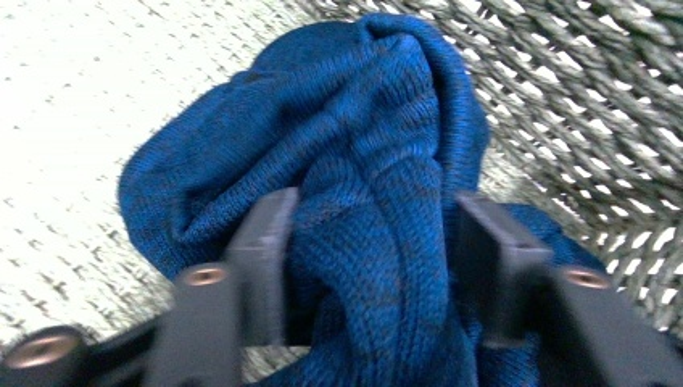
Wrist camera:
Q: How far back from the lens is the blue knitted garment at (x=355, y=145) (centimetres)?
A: About 9.5 cm.
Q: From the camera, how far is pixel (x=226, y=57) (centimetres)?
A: About 19.1 cm.
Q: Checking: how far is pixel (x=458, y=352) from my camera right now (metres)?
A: About 0.075 m.
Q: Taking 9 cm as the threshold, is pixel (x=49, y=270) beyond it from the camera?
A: Yes.
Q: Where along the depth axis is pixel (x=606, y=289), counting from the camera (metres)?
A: About 0.061 m.
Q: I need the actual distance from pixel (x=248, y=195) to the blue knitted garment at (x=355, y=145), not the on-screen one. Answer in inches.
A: About 1.3 in.
